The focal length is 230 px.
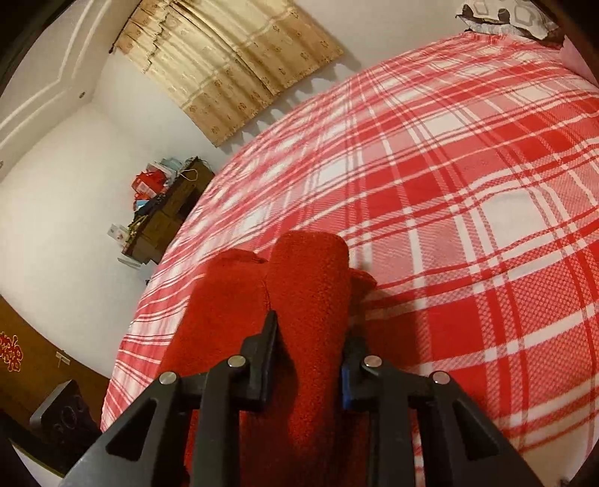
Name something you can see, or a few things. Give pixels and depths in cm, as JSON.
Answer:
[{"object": "cluttered dark wooden desk", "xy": [164, 217], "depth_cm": 174.0}]

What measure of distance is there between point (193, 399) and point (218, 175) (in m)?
1.213

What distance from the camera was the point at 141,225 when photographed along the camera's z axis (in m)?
1.544

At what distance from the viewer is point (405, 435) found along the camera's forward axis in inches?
1.72

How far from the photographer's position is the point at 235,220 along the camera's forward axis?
1.444ft

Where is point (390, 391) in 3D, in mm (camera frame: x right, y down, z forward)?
(28, 43, 61)

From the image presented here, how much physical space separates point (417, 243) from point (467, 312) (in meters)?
0.064

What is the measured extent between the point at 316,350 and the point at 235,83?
2115mm

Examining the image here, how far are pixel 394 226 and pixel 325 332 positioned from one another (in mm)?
117

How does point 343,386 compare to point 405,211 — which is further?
point 405,211

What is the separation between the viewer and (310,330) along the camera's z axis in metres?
0.096

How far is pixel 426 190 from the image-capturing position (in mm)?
170

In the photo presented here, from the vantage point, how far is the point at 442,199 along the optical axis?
15.4 cm

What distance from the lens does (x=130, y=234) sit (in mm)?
1503

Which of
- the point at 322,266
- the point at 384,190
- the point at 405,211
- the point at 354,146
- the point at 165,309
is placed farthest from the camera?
the point at 165,309

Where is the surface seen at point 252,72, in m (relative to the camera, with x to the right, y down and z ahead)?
(-0.392, -1.481, 1.355)

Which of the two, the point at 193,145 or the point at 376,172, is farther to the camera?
the point at 193,145

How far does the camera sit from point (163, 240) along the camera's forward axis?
170.0 cm
